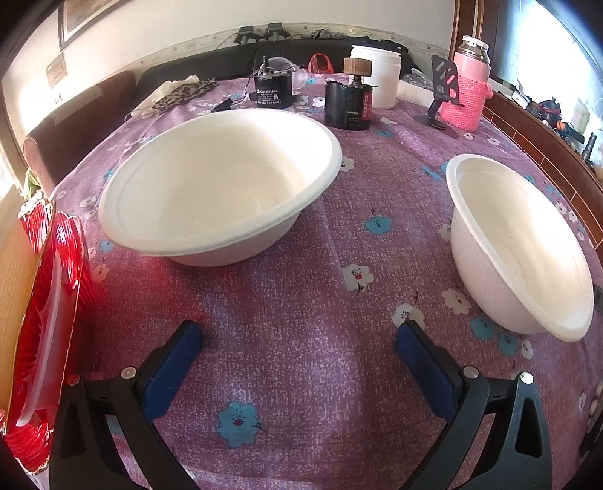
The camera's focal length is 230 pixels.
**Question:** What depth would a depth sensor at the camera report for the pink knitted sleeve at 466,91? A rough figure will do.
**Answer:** 0.23 meters.

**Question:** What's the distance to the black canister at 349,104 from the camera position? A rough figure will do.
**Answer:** 0.22 meters.

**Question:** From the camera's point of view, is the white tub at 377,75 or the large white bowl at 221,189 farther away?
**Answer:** The white tub.

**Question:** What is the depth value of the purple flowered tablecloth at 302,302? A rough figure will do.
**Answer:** 0.12 meters.

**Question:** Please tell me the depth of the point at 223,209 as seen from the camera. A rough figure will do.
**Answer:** 0.16 meters.

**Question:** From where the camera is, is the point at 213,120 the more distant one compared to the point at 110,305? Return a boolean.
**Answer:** True

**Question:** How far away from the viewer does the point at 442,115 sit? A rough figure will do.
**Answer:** 0.31 meters.

